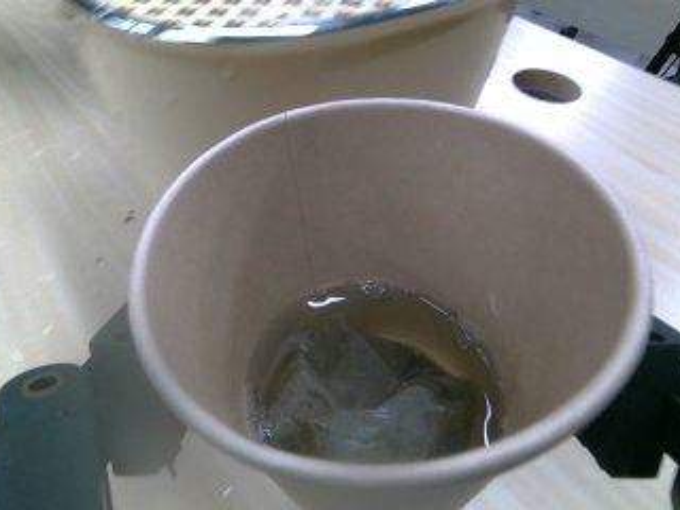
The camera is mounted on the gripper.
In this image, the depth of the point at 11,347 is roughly 18 cm.
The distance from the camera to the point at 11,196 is 24 cm.
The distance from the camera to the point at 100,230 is 23 cm.
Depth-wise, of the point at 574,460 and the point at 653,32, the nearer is the point at 574,460.
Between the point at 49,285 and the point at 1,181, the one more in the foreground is the point at 49,285.
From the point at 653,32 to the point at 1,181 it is 159 cm.
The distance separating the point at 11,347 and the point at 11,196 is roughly 10 cm.
